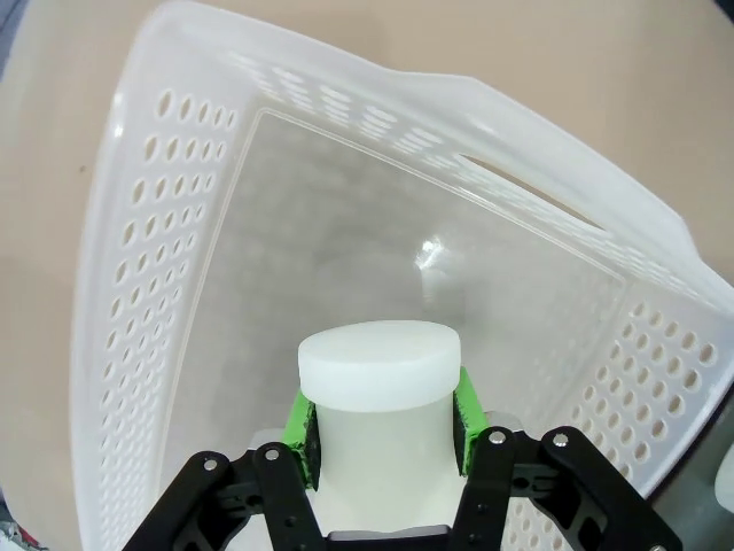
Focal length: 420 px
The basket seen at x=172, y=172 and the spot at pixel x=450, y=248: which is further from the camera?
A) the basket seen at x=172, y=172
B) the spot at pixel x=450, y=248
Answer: B)
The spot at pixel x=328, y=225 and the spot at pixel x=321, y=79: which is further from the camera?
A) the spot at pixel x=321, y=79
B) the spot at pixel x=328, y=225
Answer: B)
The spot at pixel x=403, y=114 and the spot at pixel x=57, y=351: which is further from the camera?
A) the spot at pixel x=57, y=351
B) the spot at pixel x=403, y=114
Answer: A)
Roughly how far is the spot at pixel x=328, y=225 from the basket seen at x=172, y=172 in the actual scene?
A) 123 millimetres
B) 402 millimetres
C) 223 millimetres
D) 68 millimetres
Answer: D)
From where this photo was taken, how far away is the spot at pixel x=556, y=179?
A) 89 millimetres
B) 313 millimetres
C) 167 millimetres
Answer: A)
